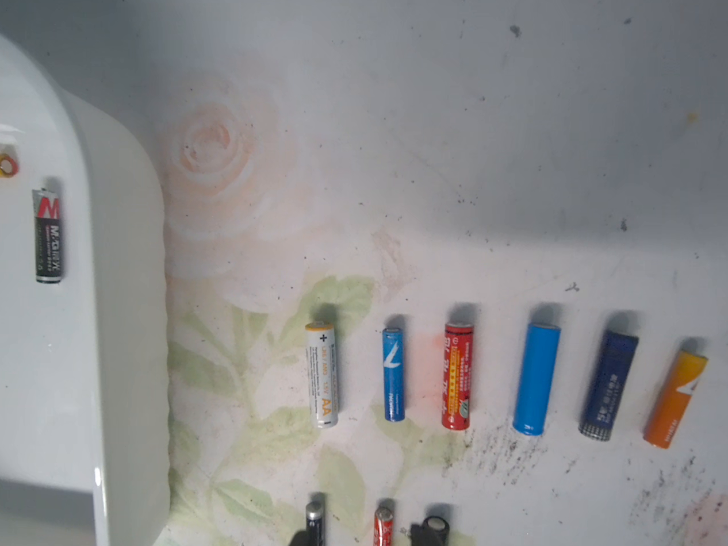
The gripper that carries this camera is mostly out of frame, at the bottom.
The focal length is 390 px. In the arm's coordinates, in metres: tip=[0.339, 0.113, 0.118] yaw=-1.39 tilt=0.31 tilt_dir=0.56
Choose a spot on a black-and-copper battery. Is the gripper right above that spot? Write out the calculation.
Black-and-copper battery: at (48, 202)
Spot straight below the gripper: (379, 388)
Error right in the picture ≈ -0.165 m
Error up in the picture ≈ 0.086 m
Picture right, in the arm's axes = (cos(yaw), sin(yaw)) = (cos(-1.39), sin(-1.39)) = (0.180, -0.984)
Picture up, in the arm's axes = (-sin(yaw), cos(yaw)) = (0.984, 0.180)
Move = error right × picture right + error up × picture up = -0.165 × (0.180, -0.984) + 0.086 × (0.984, 0.180) = (0.055, 0.178) m
New position = tip + move = (0.339, 0.113) + (0.055, 0.178) = (0.394, 0.291) m
Length of the move = √(0.055² + 0.178²) = 0.186 m
Lined up (within 0.02 m)? 0.186 ≥ 0.02, so no
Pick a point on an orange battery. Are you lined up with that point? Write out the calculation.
Orange battery: at (688, 366)
Spot straight below the gripper: (379, 388)
Error right in the picture ≈ 0.139 m
Error up in the picture ≈ 0.018 m
Picture right, in the arm's axes = (cos(yaw), sin(yaw)) = (cos(-1.39), sin(-1.39)) = (0.180, -0.984)
Picture up, in the arm's axes = (-sin(yaw), cos(yaw)) = (0.984, 0.180)
Move = error right × picture right + error up × picture up = 0.139 × (0.180, -0.984) + 0.018 × (0.984, 0.180) = (0.043, -0.134) m
New position = tip + move = (0.339, 0.113) + (0.043, -0.134) = (0.382, -0.021) m
Length of the move = √(0.043² + (-0.134)²) = 0.141 m
Lined up (within 0.02 m)? 0.141 ≥ 0.02, so no
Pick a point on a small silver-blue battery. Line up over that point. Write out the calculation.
Small silver-blue battery: at (393, 335)
Spot straight below the gripper: (379, 388)
Error right in the picture ≈ 0.006 m
Error up in the picture ≈ 0.027 m
Picture right, in the arm's axes = (cos(yaw), sin(yaw)) = (cos(-1.39), sin(-1.39)) = (0.180, -0.984)
Picture up, in the arm's axes = (-sin(yaw), cos(yaw)) = (0.984, 0.180)
Move = error right × picture right + error up × picture up = 0.006 × (0.180, -0.984) + 0.027 × (0.984, 0.180) = (0.028, -0.001) m
New position = tip + move = (0.339, 0.113) + (0.028, -0.001) = (0.367, 0.112) m
Length of the move = √(0.028² + (-0.001)²) = 0.028 m
Lined up before the move (within 0.02 m)? 0.028 ≥ 0.02, so no
